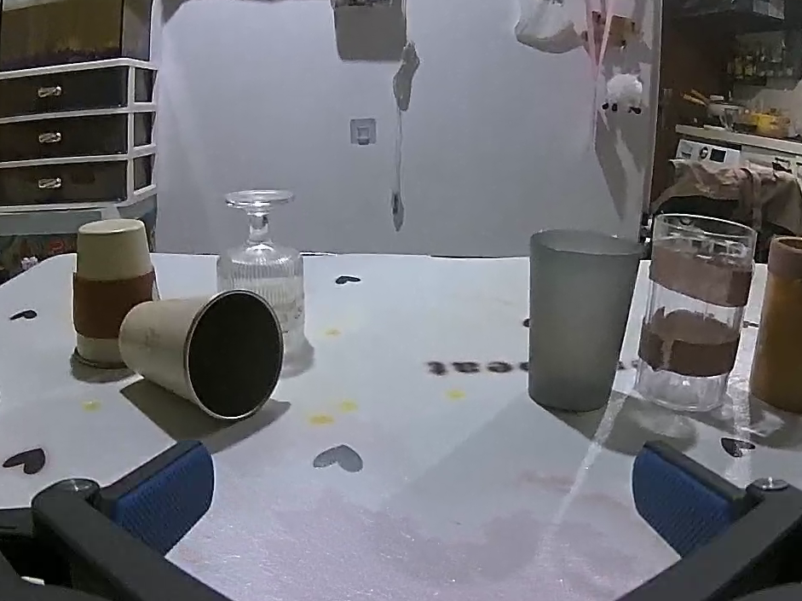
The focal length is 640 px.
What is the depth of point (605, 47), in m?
1.29
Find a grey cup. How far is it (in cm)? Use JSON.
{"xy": [583, 277], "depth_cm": 38.7}
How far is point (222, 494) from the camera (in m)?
0.31
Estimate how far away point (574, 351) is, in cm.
40.6
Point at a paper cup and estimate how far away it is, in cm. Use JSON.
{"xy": [213, 350], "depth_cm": 40.4}
